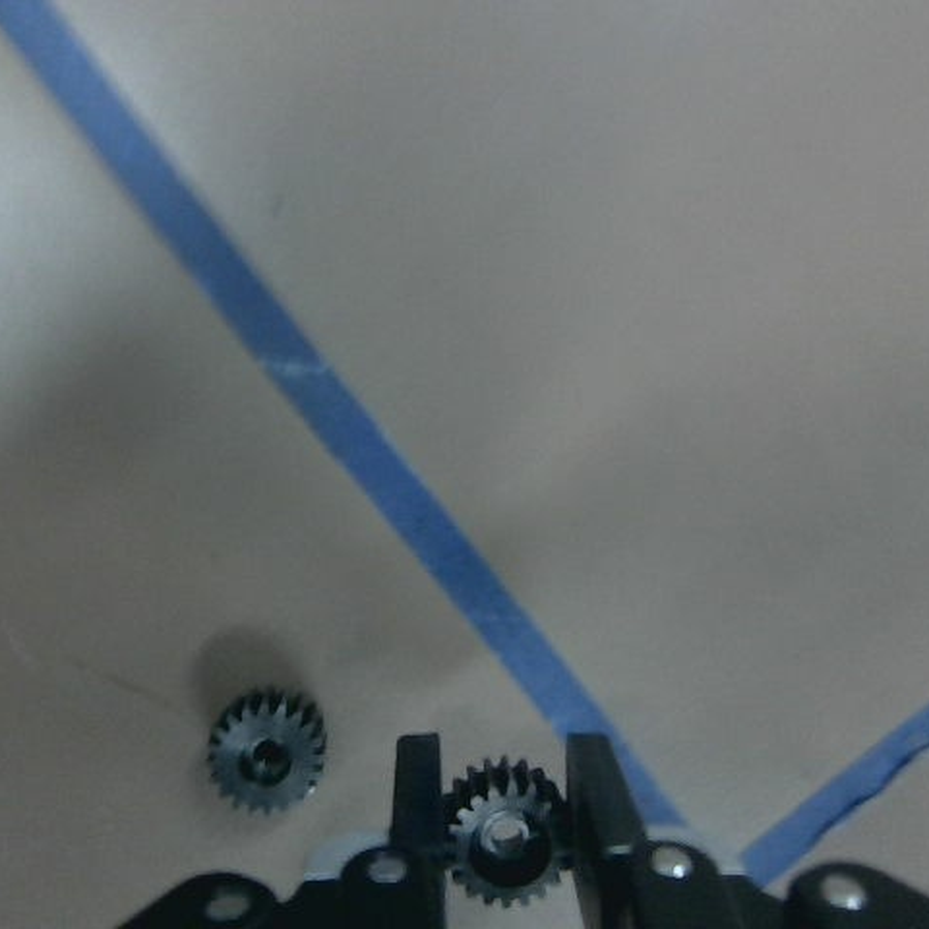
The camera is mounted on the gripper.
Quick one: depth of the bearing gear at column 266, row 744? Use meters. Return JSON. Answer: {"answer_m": 0.169}
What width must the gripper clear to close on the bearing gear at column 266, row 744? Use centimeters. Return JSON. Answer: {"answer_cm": 2.1}
